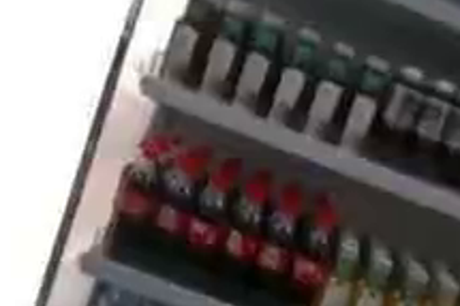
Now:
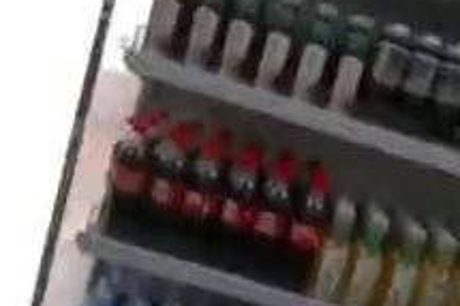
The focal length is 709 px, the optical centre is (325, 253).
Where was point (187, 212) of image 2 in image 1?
[191, 240]
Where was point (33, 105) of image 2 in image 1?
[47, 120]
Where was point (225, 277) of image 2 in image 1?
out of view
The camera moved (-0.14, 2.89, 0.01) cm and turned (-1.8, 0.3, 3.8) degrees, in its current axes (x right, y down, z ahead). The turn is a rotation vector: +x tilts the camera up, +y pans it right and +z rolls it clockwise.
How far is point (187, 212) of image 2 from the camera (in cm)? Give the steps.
Same point in image 1: (191, 240)
Lens distortion: small
Without the rotation = (191, 240) rotated by (1.8, -0.3, -3.8) degrees = (186, 227)
Disparity in y = 227 - 212 = 15 px
Pixels from centre = 227 - 253 = -26 px
Depth = (focal length * move down - pixels from centre * move ahead) / disparity = (709 * 2.89 - (-26) * 0.01) / 15 = (2049.01 - (-0.26)) / 15 = 2049.27 / 15 = 136.6 cm
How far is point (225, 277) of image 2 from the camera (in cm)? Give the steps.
Same point in image 1: out of view, so can't triangulate
Depth ~ 136.4 cm
